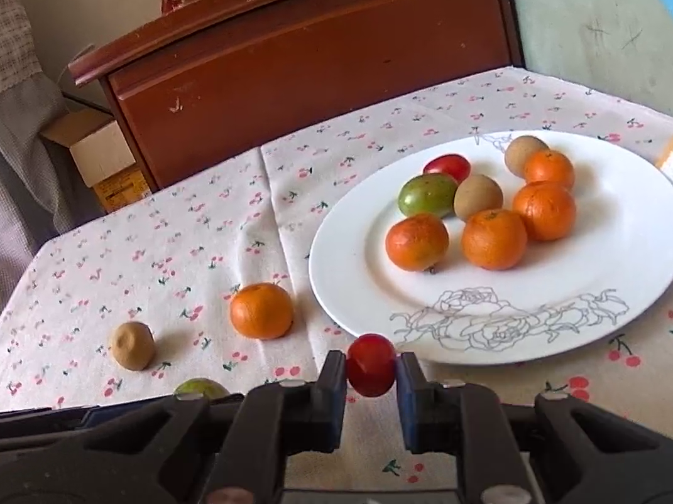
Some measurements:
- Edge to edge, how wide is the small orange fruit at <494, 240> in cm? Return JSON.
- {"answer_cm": 3.1}
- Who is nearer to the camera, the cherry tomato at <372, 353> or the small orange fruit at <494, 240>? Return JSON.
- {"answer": "cherry tomato"}
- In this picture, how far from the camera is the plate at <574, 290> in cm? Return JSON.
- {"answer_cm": 18.8}
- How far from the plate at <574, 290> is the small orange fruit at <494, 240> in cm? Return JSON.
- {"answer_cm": 4.3}
